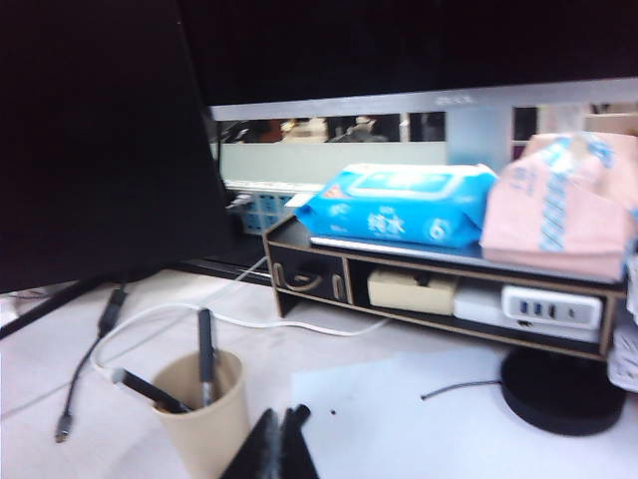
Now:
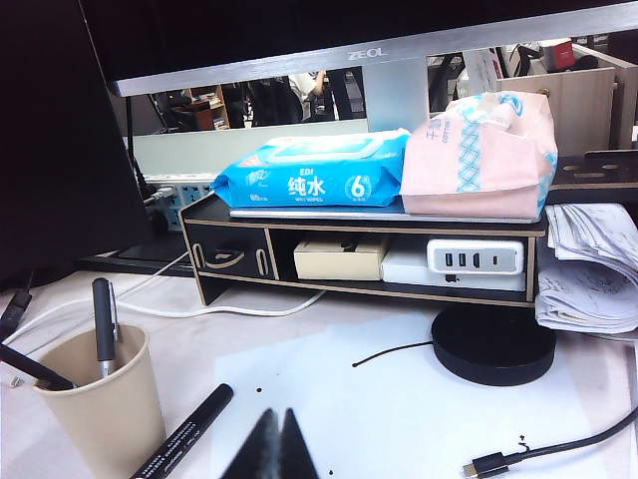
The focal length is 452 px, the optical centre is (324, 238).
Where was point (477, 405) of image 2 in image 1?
[542, 455]
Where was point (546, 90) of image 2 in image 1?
[636, 130]
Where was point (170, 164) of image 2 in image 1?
[248, 171]
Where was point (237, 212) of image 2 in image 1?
[317, 239]
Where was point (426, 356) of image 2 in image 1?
[493, 396]
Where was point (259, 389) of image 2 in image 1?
[333, 412]
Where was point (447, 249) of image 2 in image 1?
[523, 298]
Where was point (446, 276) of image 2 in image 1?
[518, 321]
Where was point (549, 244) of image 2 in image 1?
[628, 307]
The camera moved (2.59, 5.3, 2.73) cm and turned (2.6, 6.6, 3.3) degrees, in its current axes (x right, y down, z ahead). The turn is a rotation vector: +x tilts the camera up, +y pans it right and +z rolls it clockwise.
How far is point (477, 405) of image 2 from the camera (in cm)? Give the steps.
In image 1: (542, 455)
Lens distortion: small
With the camera's turn undone = (542, 455) rotated by (-2.6, -6.6, -3.3) degrees = (497, 458)
Parallax in y = 458 − 405 = 53 px
Pixels from centre = 458 − 238 = 220 px
Depth = (focal length × move down − pixels from centre × move ahead) / parallax = (452 × 5.3 − 220 × 2.73) / 53 = (2395.6 − 600.6) / 53 = 1795 / 53 = 33.9 cm
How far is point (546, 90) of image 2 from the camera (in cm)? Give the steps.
In image 1: (636, 130)
Lens distortion: small
With the camera's turn undone = (636, 130) rotated by (-2.6, -6.6, -3.3) degrees = (556, 143)
Parallax in y = 143 − 90 = 53 px
Pixels from centre = 143 − 238 = -95 px
Depth = (focal length × move down − pixels from centre × move ahead) / parallax = (452 × 5.3 − (-95) × 2.73) / 53 = (2395.6 − (-259.35)) / 53 = 2654.95 / 53 = 50.1 cm
